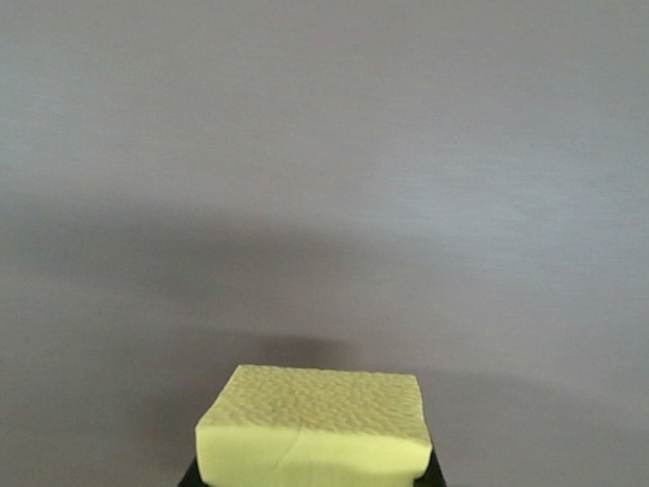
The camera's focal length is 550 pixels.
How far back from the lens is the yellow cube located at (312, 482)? about 13.7 cm
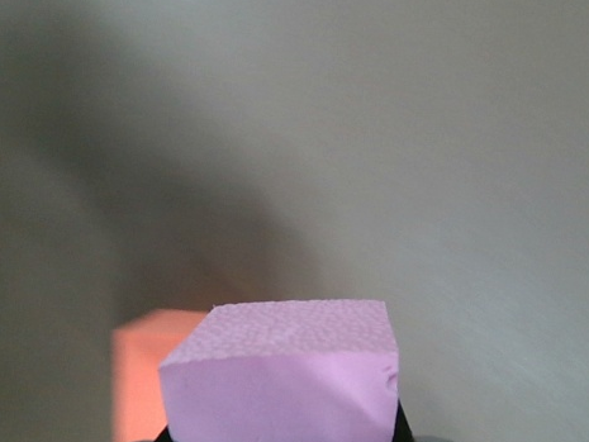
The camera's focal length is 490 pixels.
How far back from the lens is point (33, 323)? about 29.7 cm
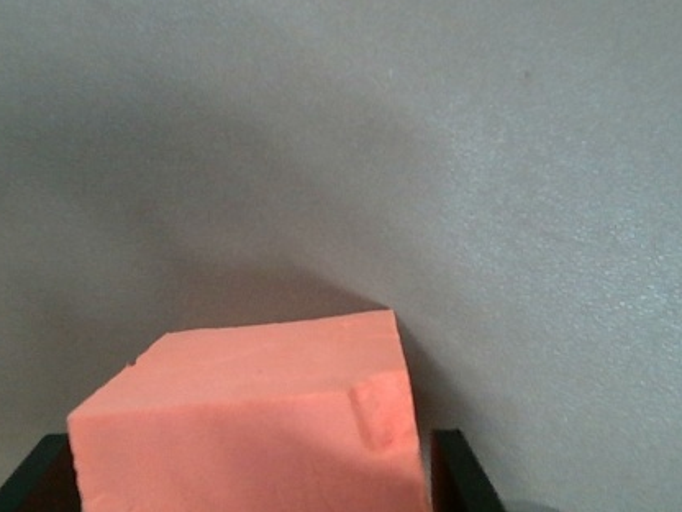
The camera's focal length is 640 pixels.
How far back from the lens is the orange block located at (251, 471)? about 11.2 cm
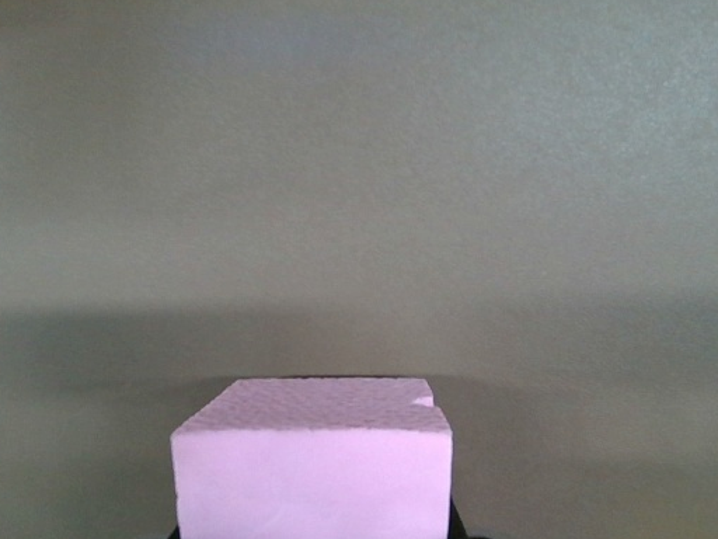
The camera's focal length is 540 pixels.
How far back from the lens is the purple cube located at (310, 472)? about 10.7 cm
